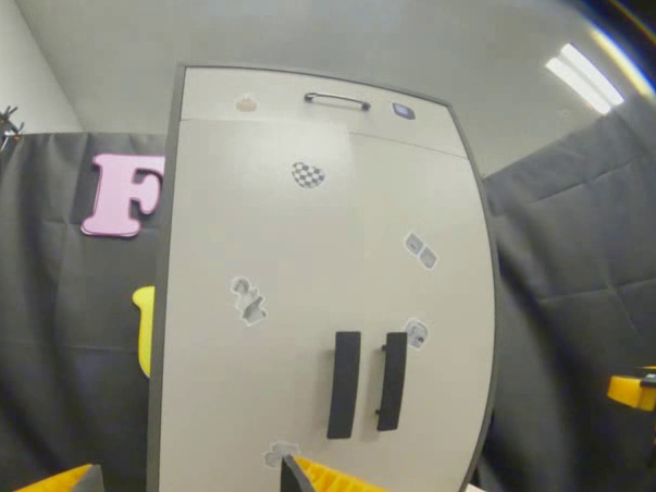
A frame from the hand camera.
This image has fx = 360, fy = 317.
I'd like the distance from the camera to the surface at (212,405). 37.7 cm
Quick one: the surface at (54,44) or the tall pale grey cabinet seen at (256,329), which is farther out from the camera? The surface at (54,44)
Report the depth value at the surface at (372,66). 227.8 cm
depth of the surface at (208,139) 48.7 cm
depth from camera for the surface at (374,312) 48.7 cm
Looking at this photo, what's the depth of the surface at (72,209)? 85.3 cm
How far is the surface at (208,139) away from the tall pale grey cabinet seen at (256,329)? 32.4 cm
Say the depth of the surface at (208,164). 47.3 cm
